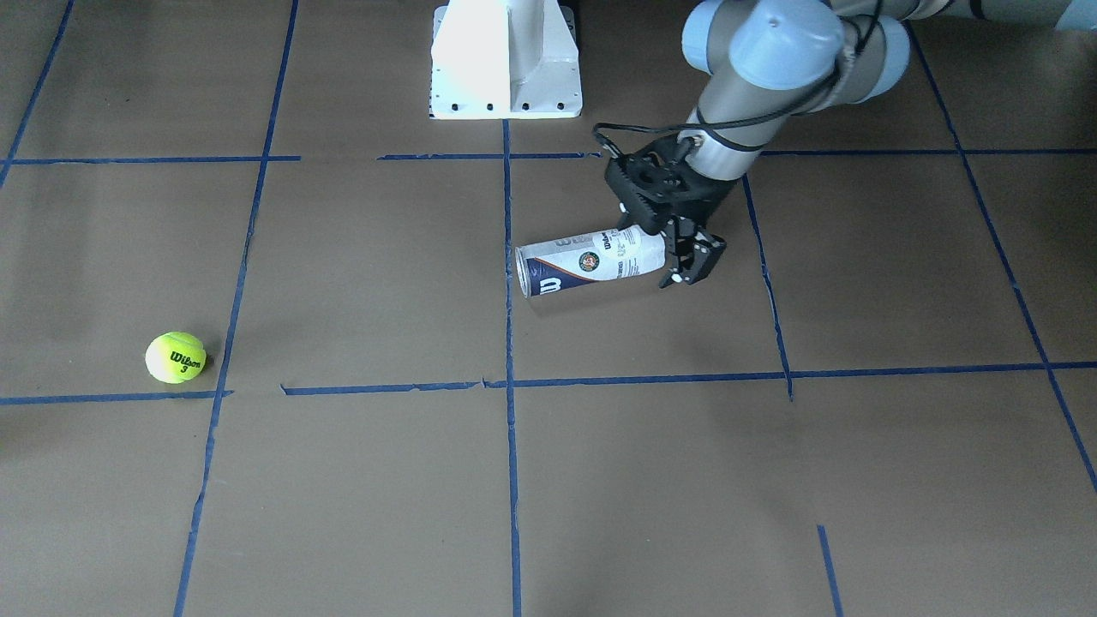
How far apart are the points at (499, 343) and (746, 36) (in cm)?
52.3
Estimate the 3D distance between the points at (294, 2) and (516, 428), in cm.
91.9
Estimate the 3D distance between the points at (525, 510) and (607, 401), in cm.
18.3
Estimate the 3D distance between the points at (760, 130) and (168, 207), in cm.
88.1
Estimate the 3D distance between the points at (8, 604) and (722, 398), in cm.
92.4
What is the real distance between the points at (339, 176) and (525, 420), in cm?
50.5
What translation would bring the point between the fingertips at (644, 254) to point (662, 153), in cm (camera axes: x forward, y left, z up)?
-15.6, 0.6, 8.2
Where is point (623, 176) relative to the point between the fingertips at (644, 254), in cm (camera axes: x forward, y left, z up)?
-17.2, 4.6, 5.7
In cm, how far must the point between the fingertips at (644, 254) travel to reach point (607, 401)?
22.2
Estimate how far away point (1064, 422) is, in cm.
84.7
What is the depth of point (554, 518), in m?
0.76
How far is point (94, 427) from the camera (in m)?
0.78
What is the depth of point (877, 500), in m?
0.79
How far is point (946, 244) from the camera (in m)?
0.97
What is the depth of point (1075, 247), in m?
0.97
